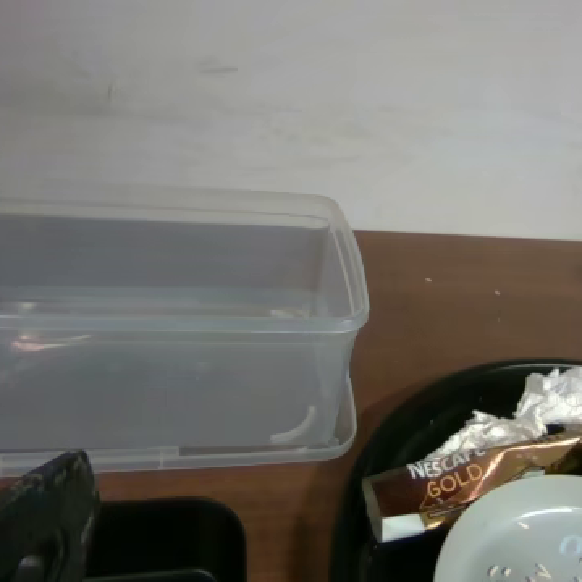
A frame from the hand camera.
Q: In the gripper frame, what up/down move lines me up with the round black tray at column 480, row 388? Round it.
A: 16 centimeters down.
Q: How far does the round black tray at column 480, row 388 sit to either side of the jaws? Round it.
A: 9 centimeters right.
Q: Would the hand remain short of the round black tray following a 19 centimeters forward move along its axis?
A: Yes.
